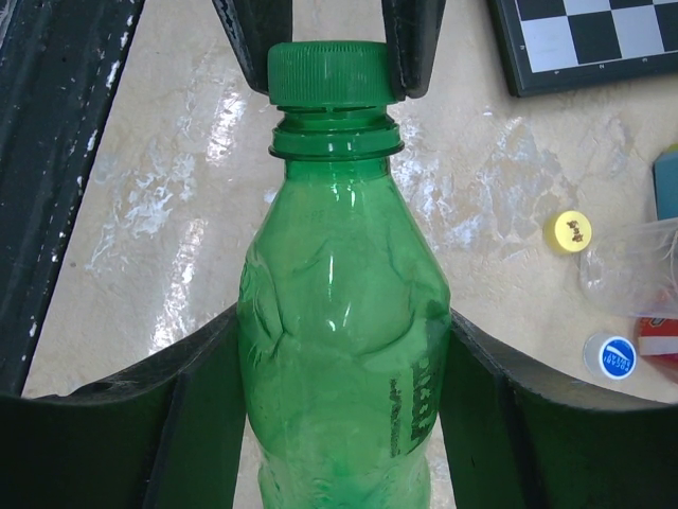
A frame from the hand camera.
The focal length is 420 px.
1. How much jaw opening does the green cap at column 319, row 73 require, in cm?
1.2 cm.
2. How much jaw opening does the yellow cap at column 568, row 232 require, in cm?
3.2 cm.
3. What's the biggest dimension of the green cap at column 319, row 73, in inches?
1.0 in.
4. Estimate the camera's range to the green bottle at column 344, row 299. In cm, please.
9.4 cm.
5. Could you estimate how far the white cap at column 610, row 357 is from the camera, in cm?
27.9 cm.
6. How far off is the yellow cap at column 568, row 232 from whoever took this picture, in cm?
28.3 cm.
